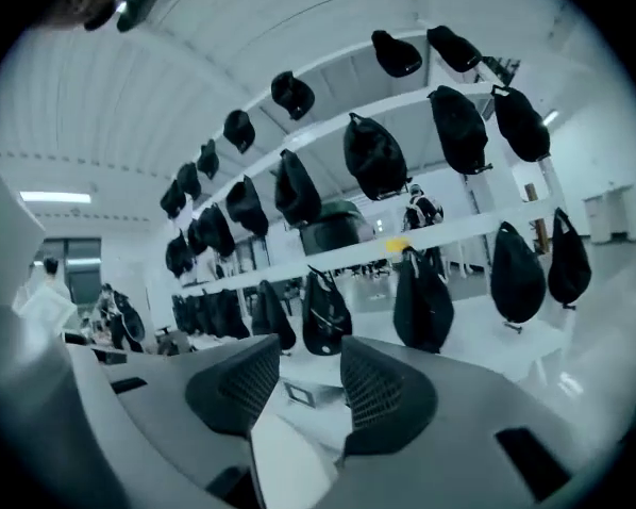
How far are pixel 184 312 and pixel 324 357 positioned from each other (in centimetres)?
86.9

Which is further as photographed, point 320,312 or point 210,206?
point 210,206

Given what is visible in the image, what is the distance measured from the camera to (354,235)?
638mm

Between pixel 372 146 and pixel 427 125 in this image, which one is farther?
pixel 427 125

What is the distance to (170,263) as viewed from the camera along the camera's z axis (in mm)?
835

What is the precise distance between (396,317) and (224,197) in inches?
31.70

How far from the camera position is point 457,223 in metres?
0.318

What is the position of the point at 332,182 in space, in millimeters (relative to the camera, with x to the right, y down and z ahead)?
(81, -397, 845)

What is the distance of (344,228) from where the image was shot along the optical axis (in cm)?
64.6

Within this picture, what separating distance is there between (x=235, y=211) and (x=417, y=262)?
553 mm

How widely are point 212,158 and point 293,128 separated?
513 mm

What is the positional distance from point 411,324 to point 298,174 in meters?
0.471

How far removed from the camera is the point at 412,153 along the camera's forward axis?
0.660m

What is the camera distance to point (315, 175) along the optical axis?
0.722 metres

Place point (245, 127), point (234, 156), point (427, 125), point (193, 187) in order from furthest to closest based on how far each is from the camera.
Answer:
point (234, 156), point (193, 187), point (245, 127), point (427, 125)

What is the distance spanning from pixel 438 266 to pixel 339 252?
2857mm

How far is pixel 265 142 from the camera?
893mm

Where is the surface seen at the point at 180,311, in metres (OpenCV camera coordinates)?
(-0.906, 0.375, 0.819)

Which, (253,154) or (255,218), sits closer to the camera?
(255,218)

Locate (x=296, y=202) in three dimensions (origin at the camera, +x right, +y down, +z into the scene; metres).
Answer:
(-0.059, -0.142, 0.426)

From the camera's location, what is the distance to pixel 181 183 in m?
0.721

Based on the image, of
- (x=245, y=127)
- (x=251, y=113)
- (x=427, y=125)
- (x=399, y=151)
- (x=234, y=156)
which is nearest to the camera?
(x=399, y=151)

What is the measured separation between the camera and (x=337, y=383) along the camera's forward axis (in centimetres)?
44.8
